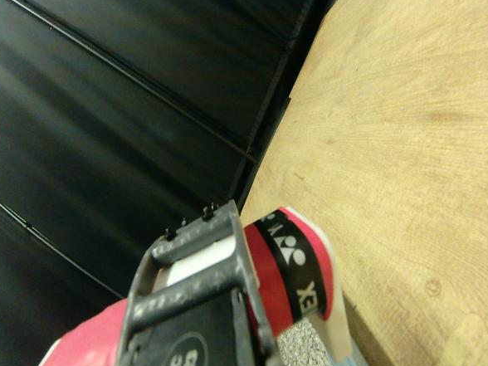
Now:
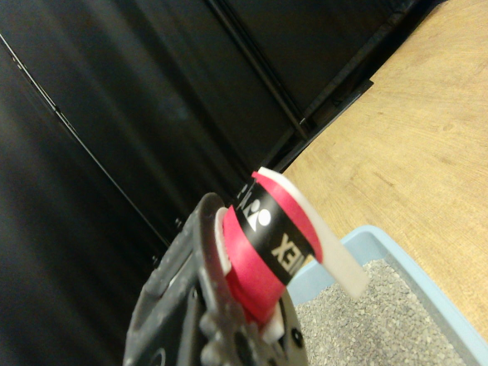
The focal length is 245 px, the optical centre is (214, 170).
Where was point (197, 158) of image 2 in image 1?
[167, 211]
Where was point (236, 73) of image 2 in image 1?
[177, 126]
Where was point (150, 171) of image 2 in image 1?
[128, 236]
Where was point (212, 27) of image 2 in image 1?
[146, 97]
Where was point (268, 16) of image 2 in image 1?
[187, 75]
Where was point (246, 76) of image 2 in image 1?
[186, 126]
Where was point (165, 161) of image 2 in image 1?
[139, 222]
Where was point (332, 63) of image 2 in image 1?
[254, 94]
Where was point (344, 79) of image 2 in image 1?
[270, 103]
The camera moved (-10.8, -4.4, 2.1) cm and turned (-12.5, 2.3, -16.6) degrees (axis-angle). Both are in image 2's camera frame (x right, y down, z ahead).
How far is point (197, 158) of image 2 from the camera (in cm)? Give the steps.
In image 1: (167, 211)
Lens distortion: small
With the camera's turn undone = (167, 211) rotated by (12.5, -2.3, 16.6) degrees = (155, 141)
Parallax in x = 155 - 197 = -42 px
Pixels from centre = 155 - 214 = -59 px
Depth = (focal length × move right - pixels from centre × move ahead) / parallax = (245 × (-10.8) - (-59) × 2.1) / (-42) = (-2646 - (-123.9)) / (-42) = -2522.1 / (-42) = 60.0 cm
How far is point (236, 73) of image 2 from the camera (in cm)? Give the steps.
In image 1: (177, 126)
Lens distortion: small
With the camera's turn undone = (177, 126) rotated by (12.5, -2.3, 16.6) degrees = (187, 57)
Parallax in x = 187 - 236 = -49 px
Pixels from centre = 187 - 214 = -27 px
Depth = (focal length × move right - pixels from centre × move ahead) / parallax = (245 × (-10.8) - (-27) × 2.1) / (-49) = (-2646 - (-56.7)) / (-49) = -2589.3 / (-49) = 52.8 cm
